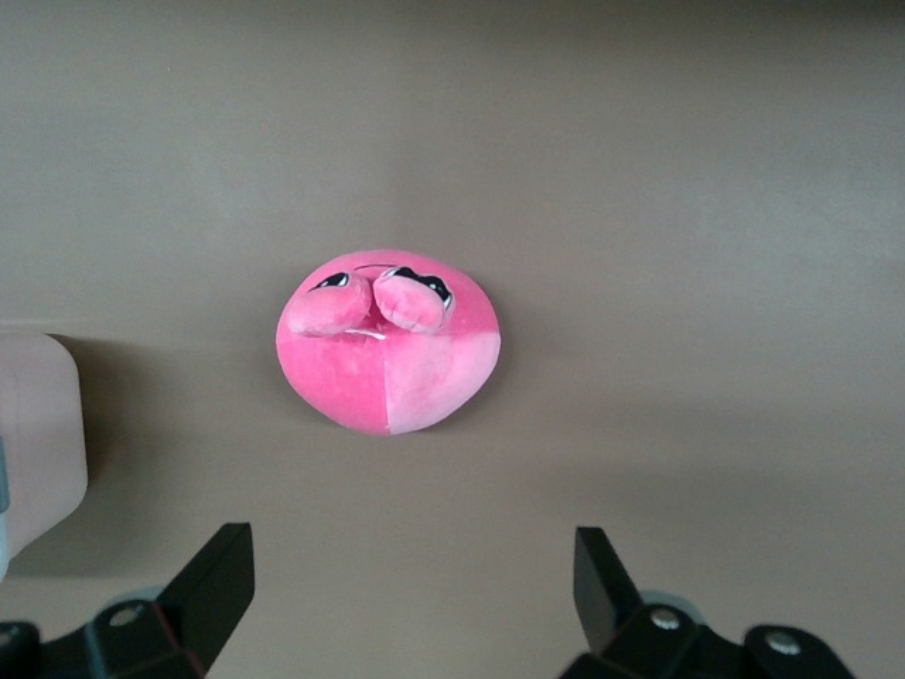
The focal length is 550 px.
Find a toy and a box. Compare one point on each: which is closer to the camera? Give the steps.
Toy: at (389, 355), depth ≈ 40.2 cm
Box: at (36, 425), depth ≈ 47.2 cm
Depths: 40.2 < 47.2
Answer: toy
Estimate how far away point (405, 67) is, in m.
0.509
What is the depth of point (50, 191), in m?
0.530
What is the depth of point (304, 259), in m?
0.532
